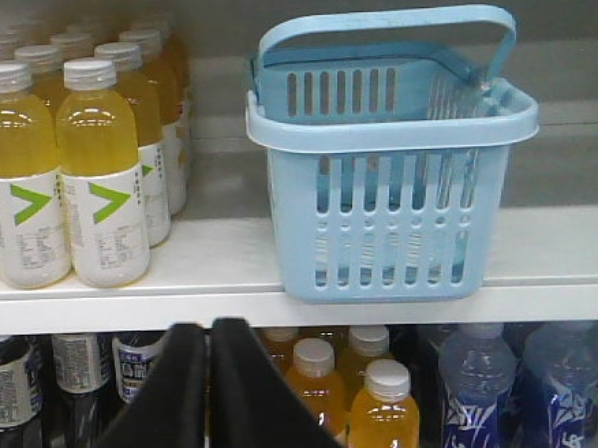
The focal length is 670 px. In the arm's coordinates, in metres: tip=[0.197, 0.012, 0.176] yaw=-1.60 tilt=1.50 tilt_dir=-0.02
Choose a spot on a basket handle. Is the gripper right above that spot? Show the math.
Basket handle: pixel (455, 14)
Where the gripper would land: below the picture
Error right in the picture ≈ 0.165 m
Error up in the picture ≈ 0.343 m
Picture right, in the arm's axes = (cos(yaw), sin(yaw)) = (cos(-1.60), sin(-1.60)) = (-0.029, -1.000)
Picture up, in the arm's axes = (-sin(yaw), cos(yaw)) = (1.000, -0.029)
Move = error right × picture right + error up × picture up = 0.165 × (-0.029, -1.000) + 0.343 × (1.000, -0.029) = (0.338, -0.175) m
Target = tip + move = (0.197, 0.012) + (0.338, -0.175) = (0.535, -0.163) m
Length of the move = √(0.338² + (-0.175)²) = 0.381 m
Lined up (within 0.02 m)? 0.381 ≥ 0.02, so no
